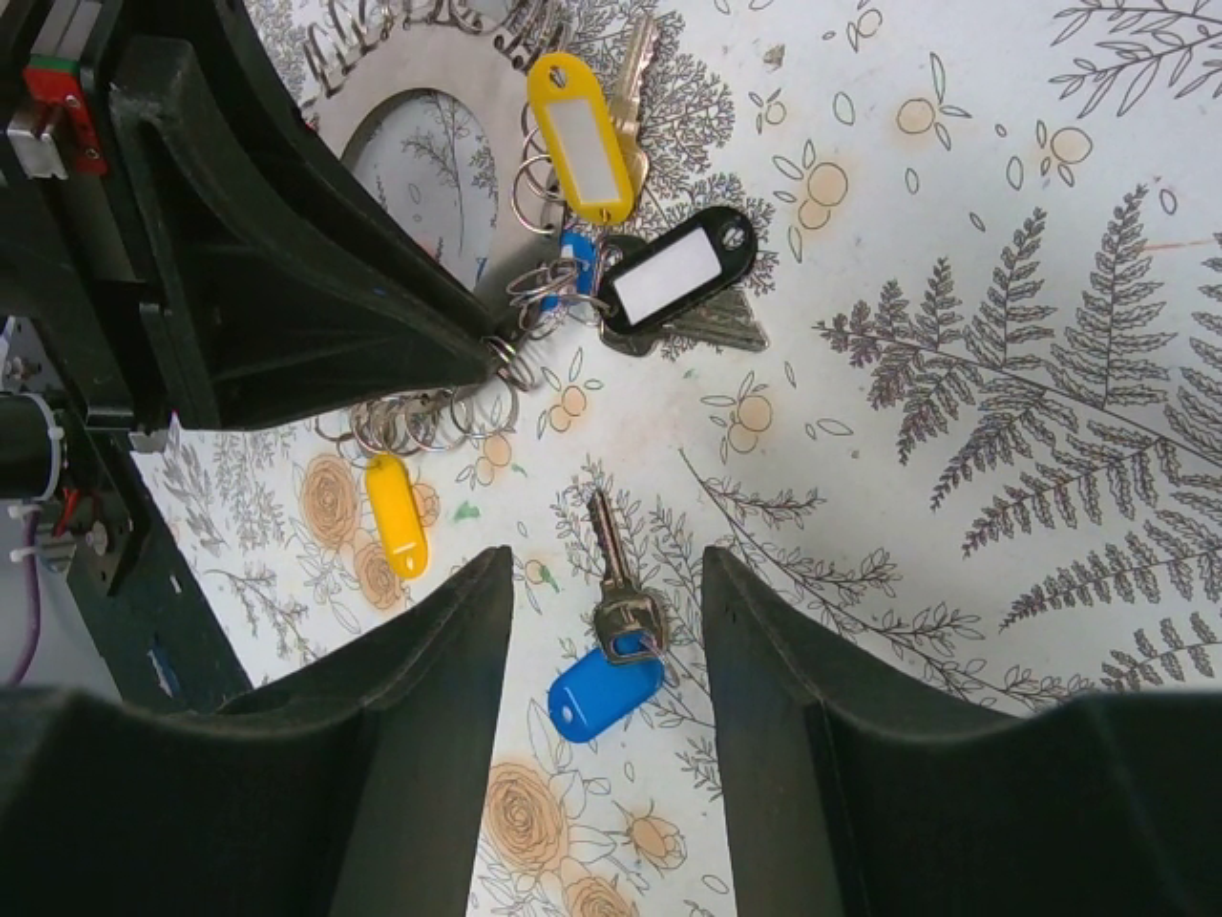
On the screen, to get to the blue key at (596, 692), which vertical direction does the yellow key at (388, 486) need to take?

down

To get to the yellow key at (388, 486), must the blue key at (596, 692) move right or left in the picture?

left

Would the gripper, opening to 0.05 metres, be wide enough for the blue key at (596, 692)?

yes

